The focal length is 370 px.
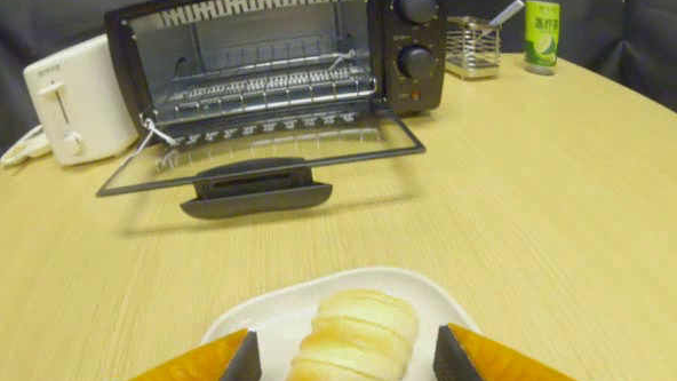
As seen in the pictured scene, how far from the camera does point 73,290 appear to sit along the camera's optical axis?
0.220 m

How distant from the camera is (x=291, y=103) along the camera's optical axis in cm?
36.9

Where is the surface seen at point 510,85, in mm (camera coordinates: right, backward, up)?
(241, -470, 172)

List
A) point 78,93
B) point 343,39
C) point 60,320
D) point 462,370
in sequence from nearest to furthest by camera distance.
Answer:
point 462,370 < point 60,320 < point 78,93 < point 343,39

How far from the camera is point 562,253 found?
0.208 meters

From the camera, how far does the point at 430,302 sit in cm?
19.2

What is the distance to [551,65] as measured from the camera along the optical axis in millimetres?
500

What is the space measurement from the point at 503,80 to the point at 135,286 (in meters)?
0.533

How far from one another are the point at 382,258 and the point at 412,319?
0.065m

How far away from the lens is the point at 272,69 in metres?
0.504

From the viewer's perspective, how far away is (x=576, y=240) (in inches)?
8.46

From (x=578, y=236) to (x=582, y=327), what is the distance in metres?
0.083

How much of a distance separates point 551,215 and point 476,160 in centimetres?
9.3

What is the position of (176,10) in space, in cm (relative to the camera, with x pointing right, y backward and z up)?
(-15.3, -29.1, 19.5)

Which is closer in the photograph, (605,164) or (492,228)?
(492,228)

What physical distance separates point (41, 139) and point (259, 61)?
38.5 cm

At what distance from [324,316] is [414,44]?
287 mm

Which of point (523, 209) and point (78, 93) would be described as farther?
point (78, 93)

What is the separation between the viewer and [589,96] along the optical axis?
1.418 ft

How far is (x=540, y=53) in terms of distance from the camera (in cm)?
49.4

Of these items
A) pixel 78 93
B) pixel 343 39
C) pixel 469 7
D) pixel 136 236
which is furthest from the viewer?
pixel 469 7

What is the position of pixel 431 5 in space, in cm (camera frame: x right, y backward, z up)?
(8.2, -29.0, 19.1)

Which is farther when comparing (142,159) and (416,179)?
(142,159)
